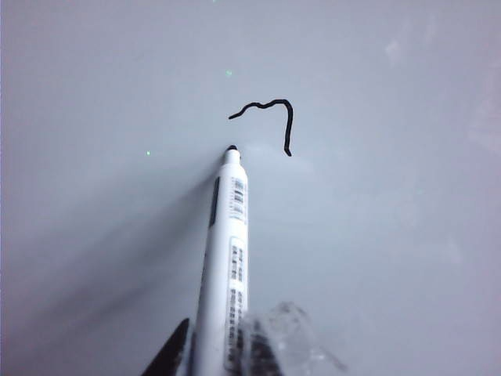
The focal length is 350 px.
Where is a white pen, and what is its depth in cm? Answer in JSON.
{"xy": [218, 338], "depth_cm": 9.0}
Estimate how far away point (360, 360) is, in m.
0.196
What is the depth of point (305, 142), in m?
0.167
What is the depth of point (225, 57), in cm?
16.5
